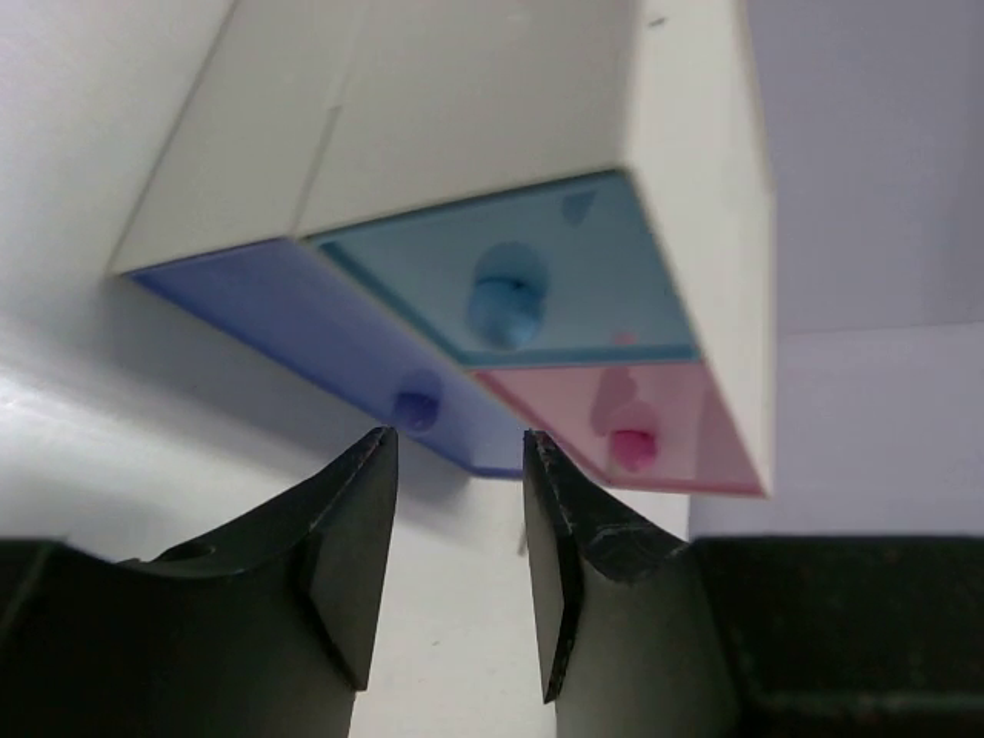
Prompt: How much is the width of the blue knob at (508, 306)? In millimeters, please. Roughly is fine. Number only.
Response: 18

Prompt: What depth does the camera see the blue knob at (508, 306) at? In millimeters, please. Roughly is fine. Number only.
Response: 145

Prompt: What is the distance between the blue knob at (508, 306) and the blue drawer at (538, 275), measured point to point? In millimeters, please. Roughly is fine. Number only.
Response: 10

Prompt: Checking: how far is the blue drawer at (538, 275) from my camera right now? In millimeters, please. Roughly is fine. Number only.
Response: 142

